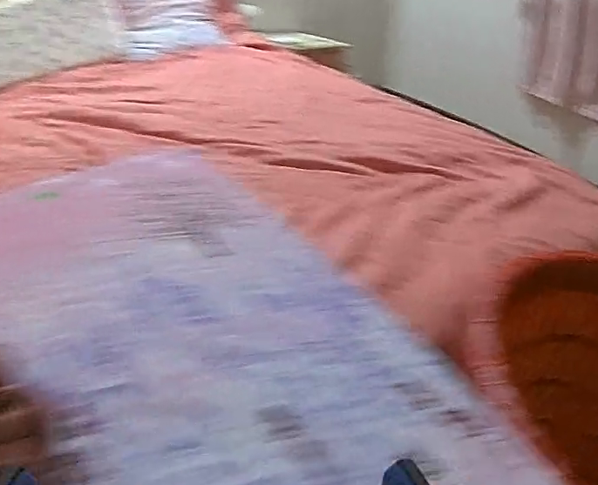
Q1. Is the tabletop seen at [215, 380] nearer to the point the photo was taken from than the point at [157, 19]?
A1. yes

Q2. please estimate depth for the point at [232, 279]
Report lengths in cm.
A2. around 30.3 centimetres

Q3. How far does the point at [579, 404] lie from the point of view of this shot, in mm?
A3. around 424 millimetres

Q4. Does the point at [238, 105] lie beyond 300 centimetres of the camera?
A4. no

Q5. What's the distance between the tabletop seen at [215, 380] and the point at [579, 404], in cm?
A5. around 36.0 centimetres

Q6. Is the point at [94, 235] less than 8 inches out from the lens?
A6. no

